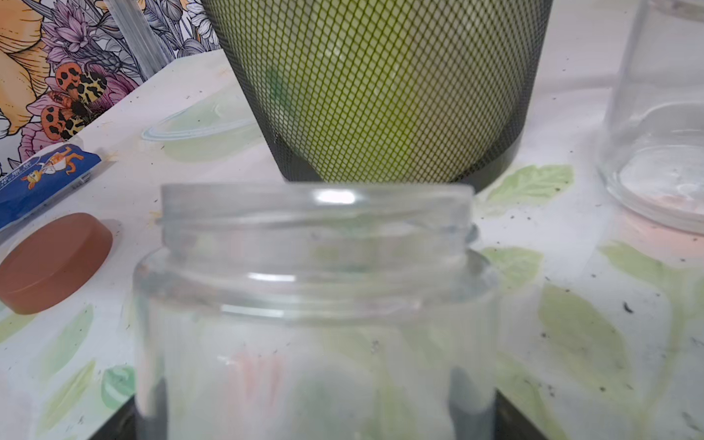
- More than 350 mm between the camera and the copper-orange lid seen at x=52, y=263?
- No.
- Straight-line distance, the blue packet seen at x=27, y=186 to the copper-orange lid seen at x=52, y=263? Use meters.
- 0.165 m.
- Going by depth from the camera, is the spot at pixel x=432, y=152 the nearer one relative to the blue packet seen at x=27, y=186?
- Yes.
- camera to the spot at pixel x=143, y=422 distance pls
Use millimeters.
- 77 mm.
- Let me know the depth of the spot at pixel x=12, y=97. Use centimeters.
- 43.0 cm.
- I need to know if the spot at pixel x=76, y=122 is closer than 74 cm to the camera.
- Yes.
